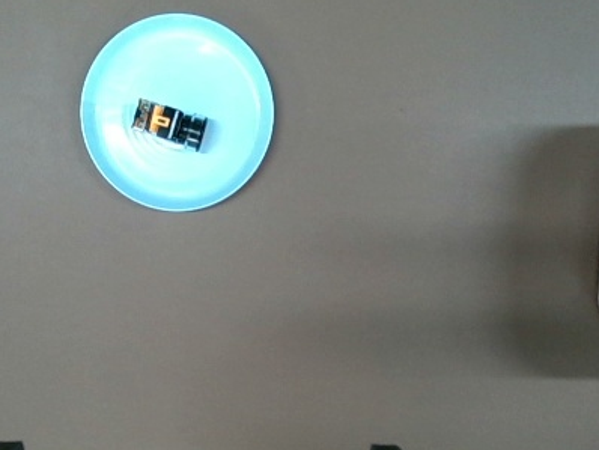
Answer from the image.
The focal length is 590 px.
### Say the depth of the switch at pixel x=172, y=124. Report lengths in centimetres.
53.5 centimetres

### I'd like to know the distance between the switch at pixel x=172, y=124 and pixel x=291, y=261. Report lengths in centimetres.
18.0 centimetres

### What is the distance between pixel x=384, y=151 and pixel x=476, y=184, measured point to point, in centimetres?
9.8 centimetres

